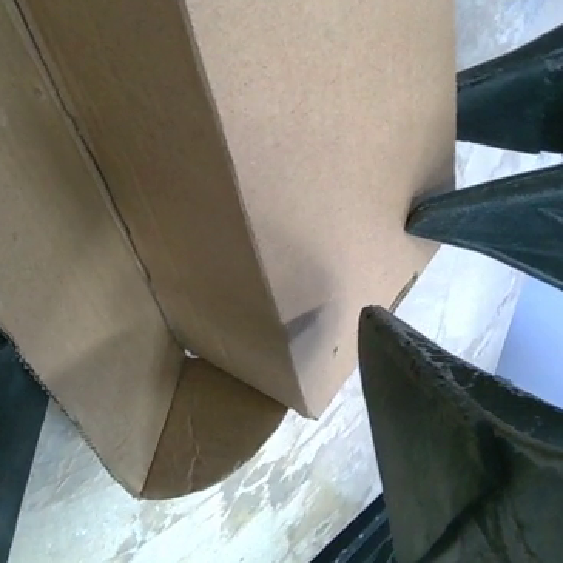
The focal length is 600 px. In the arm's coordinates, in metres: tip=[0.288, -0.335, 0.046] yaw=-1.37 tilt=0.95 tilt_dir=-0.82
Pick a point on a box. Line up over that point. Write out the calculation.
Box: at (145, 79)
Spot straight below the gripper: (207, 320)
Offset right in the picture ≈ -0.025 m
Offset up in the picture ≈ 0.062 m
Picture right, in the arm's axes = (cos(yaw), sin(yaw)) = (cos(-1.37), sin(-1.37)) = (0.199, -0.980)
Picture up, in the arm's axes = (-sin(yaw), cos(yaw)) = (0.980, 0.199)
Move = offset right × picture right + offset up × picture up = -0.025 × (0.199, -0.980) + 0.062 × (0.980, 0.199) = (0.056, 0.037) m
Goal = tip + move = (0.288, -0.335) + (0.056, 0.037) = (0.344, -0.298) m
Length of the move = √(0.056² + 0.037²) = 0.067 m
Lined up before the move (within 0.02 m)? 0.067 ≥ 0.02, so no
